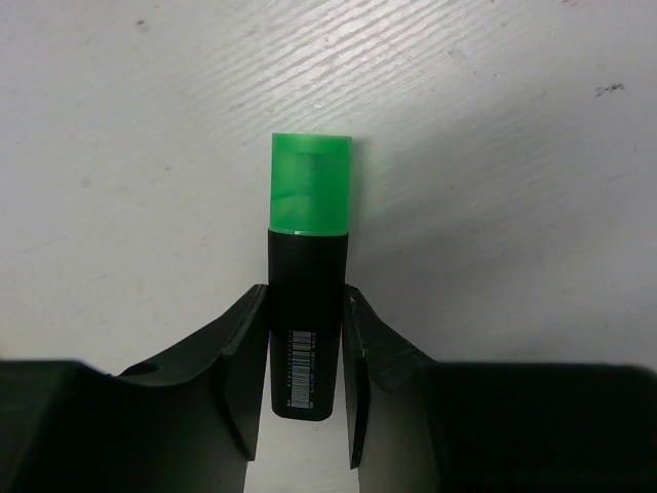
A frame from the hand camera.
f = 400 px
How far is point [586, 311] from me, looking through this camera? Answer: Approximately 6 inches.
How far back from the lens is point [248, 294]? Answer: It's roughly 5 inches from the lens.
Depth check: is point [488, 346] in front of point [205, 453] from the camera's point of view? Answer: no
Camera-to-point [650, 339] range? Answer: It's roughly 6 inches from the lens.
